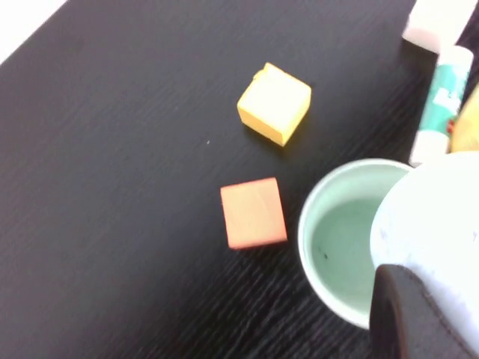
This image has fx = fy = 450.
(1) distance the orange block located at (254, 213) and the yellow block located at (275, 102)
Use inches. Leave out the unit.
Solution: 3.1
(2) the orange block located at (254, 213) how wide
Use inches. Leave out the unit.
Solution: 1.5
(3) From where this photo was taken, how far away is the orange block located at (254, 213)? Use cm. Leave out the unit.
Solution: 29.1
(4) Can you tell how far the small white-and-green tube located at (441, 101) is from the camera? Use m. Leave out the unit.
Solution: 0.303
